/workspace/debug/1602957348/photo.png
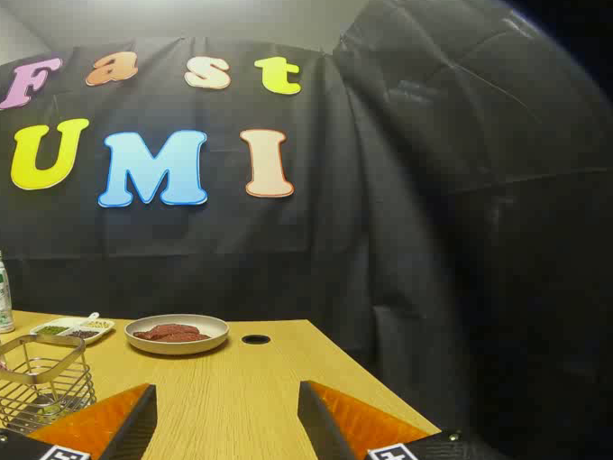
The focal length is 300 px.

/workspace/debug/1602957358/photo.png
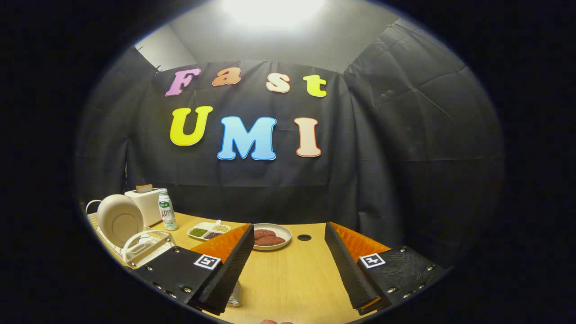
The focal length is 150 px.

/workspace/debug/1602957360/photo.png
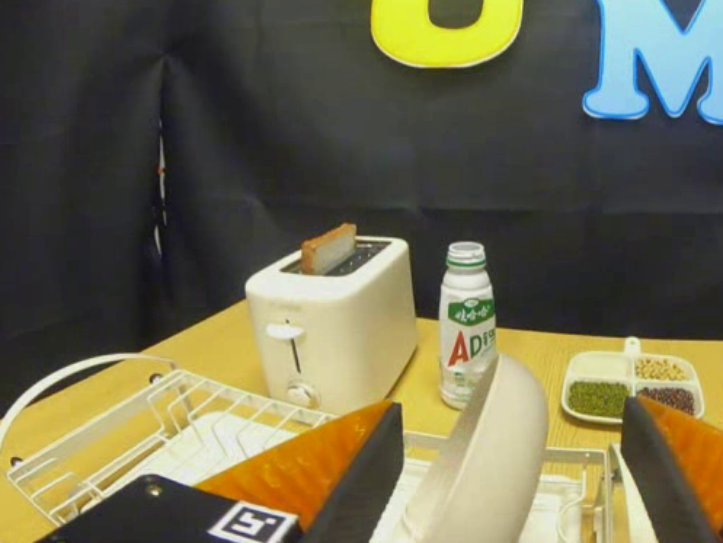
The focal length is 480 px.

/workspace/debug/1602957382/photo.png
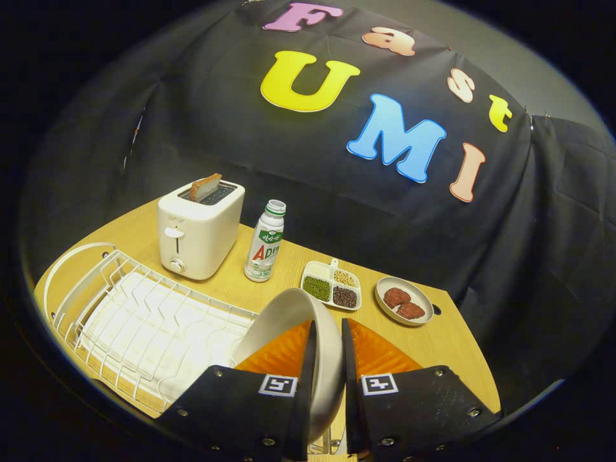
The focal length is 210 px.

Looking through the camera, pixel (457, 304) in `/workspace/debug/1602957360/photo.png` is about 41.7 cm away.
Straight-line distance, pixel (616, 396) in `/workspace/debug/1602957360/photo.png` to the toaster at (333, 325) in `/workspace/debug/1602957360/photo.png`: 29.7 cm.
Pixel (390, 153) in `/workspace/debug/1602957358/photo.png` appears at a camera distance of 63.4 cm.
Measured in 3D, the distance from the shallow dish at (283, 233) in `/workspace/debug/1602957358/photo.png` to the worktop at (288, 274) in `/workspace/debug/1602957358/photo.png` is 24.3 cm.
